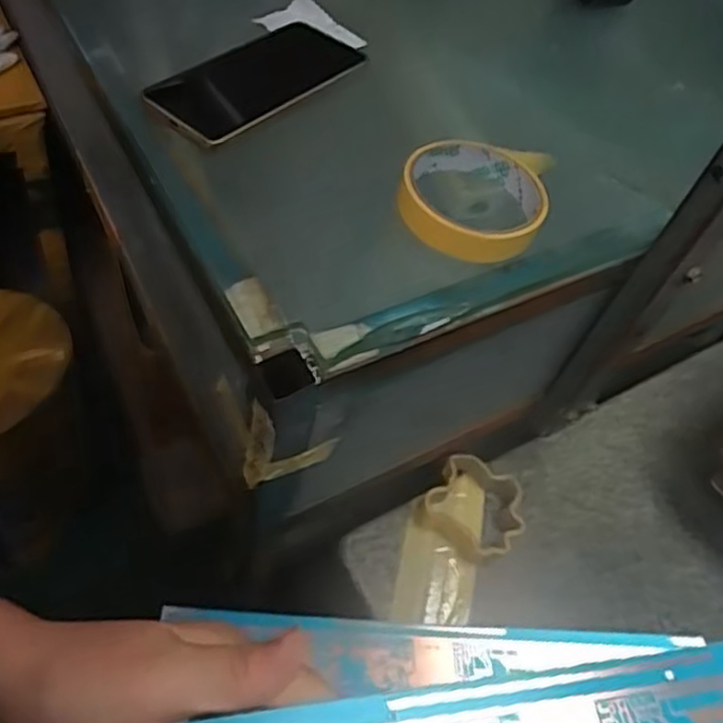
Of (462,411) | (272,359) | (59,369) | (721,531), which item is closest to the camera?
(272,359)

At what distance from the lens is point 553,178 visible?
43.7 centimetres

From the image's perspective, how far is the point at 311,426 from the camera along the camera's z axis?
0.367 m

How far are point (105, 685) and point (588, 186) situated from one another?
0.390m

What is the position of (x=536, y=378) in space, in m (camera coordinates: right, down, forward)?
(0.122, 0.008, 0.498)

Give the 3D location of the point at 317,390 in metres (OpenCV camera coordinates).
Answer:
(-0.023, 0.012, 0.337)

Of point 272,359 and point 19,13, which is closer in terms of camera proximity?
point 272,359

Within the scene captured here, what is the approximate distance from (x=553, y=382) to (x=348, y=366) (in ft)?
0.744

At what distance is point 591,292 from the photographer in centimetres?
43.5

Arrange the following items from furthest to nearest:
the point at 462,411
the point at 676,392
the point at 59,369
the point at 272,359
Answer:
the point at 59,369, the point at 676,392, the point at 462,411, the point at 272,359

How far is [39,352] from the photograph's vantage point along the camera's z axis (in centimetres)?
75.8

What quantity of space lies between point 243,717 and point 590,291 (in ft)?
1.004

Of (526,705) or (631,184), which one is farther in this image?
(631,184)

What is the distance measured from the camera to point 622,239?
1.400 feet

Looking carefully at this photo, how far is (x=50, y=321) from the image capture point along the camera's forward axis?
2.555 ft

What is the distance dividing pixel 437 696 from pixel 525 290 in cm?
21.2

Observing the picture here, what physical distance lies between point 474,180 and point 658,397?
13.54 inches

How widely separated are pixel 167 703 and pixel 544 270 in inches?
11.21

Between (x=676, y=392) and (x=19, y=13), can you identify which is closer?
(x=676, y=392)

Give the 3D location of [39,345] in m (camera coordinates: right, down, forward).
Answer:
(-0.380, -0.020, 0.762)

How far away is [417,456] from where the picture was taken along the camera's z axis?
0.505 m

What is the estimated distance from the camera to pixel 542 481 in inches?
23.50

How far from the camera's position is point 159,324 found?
0.524 meters
